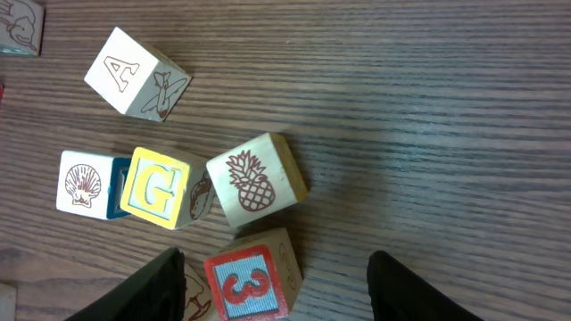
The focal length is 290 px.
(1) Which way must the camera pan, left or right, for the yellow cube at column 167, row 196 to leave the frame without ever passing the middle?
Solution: right
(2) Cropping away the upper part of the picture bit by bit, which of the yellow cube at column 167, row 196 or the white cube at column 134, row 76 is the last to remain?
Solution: the yellow cube
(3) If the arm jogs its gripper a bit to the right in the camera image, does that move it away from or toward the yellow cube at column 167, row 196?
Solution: away from
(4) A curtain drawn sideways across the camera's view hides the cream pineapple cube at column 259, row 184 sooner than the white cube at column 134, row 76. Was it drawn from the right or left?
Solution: right
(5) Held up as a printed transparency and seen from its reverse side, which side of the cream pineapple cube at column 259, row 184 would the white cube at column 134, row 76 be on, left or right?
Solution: right
